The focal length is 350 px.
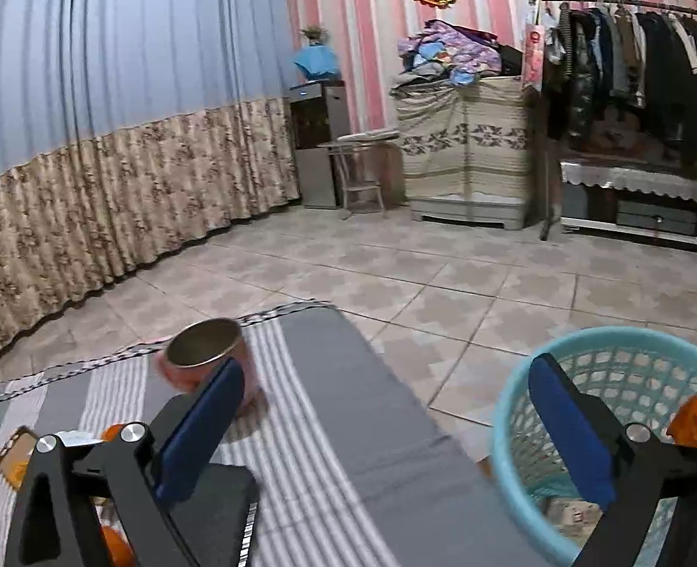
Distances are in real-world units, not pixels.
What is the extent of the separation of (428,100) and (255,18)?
1776mm

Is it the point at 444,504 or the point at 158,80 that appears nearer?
the point at 444,504

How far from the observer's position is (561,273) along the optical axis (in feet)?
4.45

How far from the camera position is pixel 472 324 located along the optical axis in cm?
117.3

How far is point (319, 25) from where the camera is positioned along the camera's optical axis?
2430 millimetres

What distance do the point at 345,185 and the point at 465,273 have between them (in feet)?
4.59

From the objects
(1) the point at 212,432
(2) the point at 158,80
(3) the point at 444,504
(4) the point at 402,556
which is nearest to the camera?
(1) the point at 212,432

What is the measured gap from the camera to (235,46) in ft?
7.31

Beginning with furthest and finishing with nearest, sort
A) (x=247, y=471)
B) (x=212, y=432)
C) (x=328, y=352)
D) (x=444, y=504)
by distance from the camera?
1. (x=328, y=352)
2. (x=247, y=471)
3. (x=444, y=504)
4. (x=212, y=432)

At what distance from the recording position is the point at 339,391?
312 mm

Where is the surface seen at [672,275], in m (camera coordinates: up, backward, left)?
(0.006, -1.120, -1.466)

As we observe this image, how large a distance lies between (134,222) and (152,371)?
215.3 centimetres

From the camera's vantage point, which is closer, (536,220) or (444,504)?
(444,504)

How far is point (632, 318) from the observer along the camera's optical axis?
0.97 meters

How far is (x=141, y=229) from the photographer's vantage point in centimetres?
211.6

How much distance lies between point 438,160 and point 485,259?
69.6 cm

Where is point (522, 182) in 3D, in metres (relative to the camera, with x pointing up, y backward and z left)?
(0.552, -1.734, -0.953)

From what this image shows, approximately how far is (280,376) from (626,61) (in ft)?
5.96

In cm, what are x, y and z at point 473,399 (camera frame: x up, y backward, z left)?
(-31.4, -87.2, -32.7)

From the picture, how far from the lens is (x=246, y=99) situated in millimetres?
2470

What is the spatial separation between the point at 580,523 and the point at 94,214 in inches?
99.02

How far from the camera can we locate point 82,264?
1.80 meters

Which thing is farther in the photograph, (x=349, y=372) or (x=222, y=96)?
(x=222, y=96)
